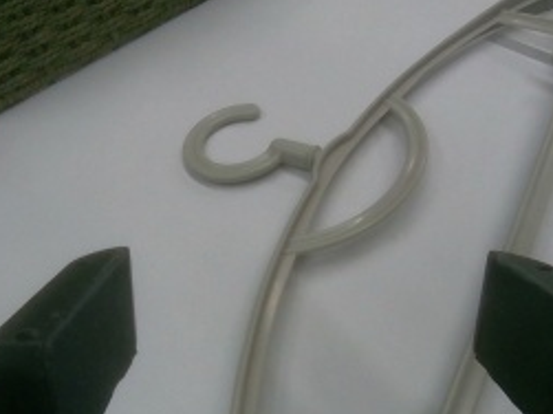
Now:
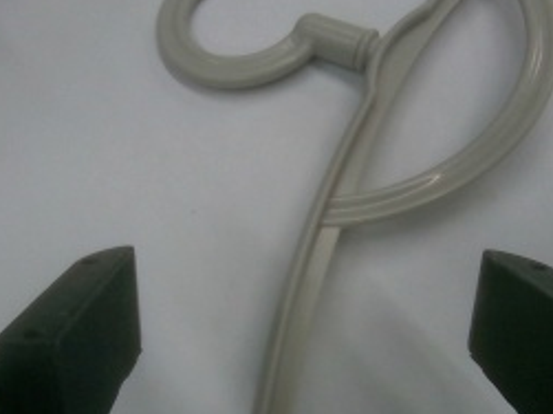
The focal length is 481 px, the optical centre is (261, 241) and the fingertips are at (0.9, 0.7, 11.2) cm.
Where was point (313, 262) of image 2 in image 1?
[277, 278]
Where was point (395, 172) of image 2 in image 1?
[333, 224]
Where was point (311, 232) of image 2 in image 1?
[277, 257]
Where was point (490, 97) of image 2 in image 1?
[391, 183]
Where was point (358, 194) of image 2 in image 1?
[308, 234]
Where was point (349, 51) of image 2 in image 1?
[302, 159]
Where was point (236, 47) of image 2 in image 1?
[233, 158]
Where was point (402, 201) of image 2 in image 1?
[337, 235]
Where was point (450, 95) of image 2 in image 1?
[366, 182]
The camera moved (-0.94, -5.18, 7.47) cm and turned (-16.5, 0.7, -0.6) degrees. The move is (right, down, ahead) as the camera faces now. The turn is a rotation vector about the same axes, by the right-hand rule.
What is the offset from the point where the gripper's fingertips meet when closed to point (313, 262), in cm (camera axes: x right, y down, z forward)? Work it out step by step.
Same point in image 1: (277, 278)
Lens distortion: small
Without the rotation = (277, 278) rotated by (16.5, -0.7, 0.6) degrees = (272, 138)
Disparity in y = 138 - 262 = -124 px
Pixels from centre = 138 - 241 = -103 px
Depth = (focal length * move down - pixels from centre * move ahead) / disparity = (481 * (-5.18) - (-103) * 7.47) / (-124) = (-2491.58 - (-769.41)) / (-124) = -1722.17 / (-124) = 13.9 cm
Right of the camera = (x - centre x) * depth / focal length = (313 - 261) * 13.9 / 481 = 1.5 cm
Down from the camera = (y - centre y) * depth / focal length = (262 - 241) * 13.9 / 481 = 0.6 cm
From the fingertips = (right, down, depth) - fingertips = (1.5, 0.6, 13.9) - (0.9, 0.7, 11.2) = (0.6, -0.1, 2.7) cm
Between the fingers? no
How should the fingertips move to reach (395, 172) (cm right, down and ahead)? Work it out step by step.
Same point in image 1: (333, 224)
Lens distortion: small
Without the rotation = (333, 224) rotated by (16.5, -0.7, 0.6) degrees = (332, 81)
Disparity in y = 81 - 172 = -91 px
Pixels from centre = 81 - 241 = -160 px
Depth = (focal length * move down - pixels from centre * move ahead) / disparity = (481 * (-5.18) - (-160) * 7.47) / (-91) = (-2491.58 - (-1195.2)) / (-91) = -1296.38 / (-91) = 14.2 cm
Right of the camera = (x - centre x) * depth / focal length = (395 - 261) * 14.2 / 481 = 4.0 cm
Down from the camera = (y - centre y) * depth / focal length = (172 - 241) * 14.2 / 481 = -2.0 cm
From the fingertips = (right, down, depth) - fingertips = (4.0, -2.0, 14.2) - (0.9, 0.7, 11.2) = (3.1, -2.7, 3.0) cm
Between the fingers? no
